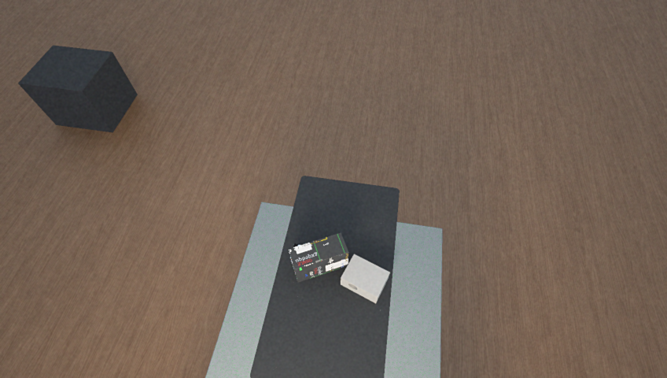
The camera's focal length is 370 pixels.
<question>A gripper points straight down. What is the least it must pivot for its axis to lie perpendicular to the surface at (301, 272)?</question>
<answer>~90°.</answer>
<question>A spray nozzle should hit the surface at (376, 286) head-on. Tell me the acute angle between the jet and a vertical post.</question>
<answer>~0°.</answer>
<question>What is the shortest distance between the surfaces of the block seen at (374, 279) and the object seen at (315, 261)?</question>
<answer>~0.8 centimeters.</answer>
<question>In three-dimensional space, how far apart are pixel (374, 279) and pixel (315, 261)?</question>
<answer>~15.7 centimeters.</answer>
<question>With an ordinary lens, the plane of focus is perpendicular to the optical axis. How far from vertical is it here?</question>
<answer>~57°.</answer>
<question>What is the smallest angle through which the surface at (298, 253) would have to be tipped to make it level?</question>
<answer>~0°.</answer>
